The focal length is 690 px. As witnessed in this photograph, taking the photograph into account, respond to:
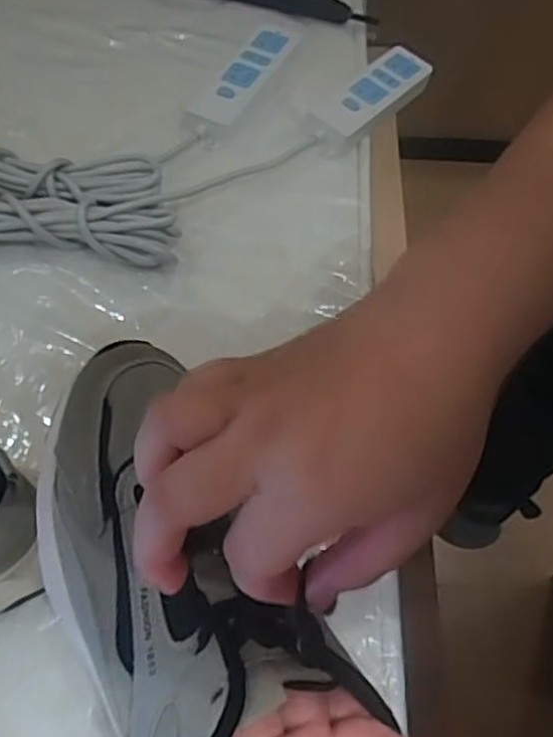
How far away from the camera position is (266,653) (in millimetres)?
273

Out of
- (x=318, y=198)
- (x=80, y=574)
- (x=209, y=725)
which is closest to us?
(x=209, y=725)

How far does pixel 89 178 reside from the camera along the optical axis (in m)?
0.614

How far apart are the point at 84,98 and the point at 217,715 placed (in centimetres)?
64.8

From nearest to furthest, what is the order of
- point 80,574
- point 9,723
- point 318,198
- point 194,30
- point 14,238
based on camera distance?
point 80,574 → point 9,723 → point 14,238 → point 318,198 → point 194,30

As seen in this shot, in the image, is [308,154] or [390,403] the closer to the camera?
[390,403]

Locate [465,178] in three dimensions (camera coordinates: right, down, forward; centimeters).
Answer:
(36.5, -37.2, 135.3)

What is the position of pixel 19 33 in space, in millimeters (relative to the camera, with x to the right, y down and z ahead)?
(-291, -381, 747)

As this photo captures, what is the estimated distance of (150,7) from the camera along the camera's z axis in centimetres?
77.8

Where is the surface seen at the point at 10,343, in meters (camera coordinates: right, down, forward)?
(-0.222, -0.022, 0.563)

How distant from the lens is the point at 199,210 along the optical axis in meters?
0.635

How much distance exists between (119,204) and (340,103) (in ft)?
0.870

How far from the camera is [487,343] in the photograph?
0.250 metres

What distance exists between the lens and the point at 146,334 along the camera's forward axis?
0.580 meters

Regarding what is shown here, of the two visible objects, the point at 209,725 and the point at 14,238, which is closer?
the point at 209,725

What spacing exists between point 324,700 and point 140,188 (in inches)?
18.43

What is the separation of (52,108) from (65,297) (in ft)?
0.818

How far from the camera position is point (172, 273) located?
1.980ft

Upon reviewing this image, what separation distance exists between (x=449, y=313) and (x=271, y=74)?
1.814 ft

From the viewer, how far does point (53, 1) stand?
77.1 cm

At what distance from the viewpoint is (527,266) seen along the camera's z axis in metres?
0.259

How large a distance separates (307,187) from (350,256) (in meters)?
0.087

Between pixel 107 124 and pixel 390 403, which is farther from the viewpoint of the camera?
pixel 107 124
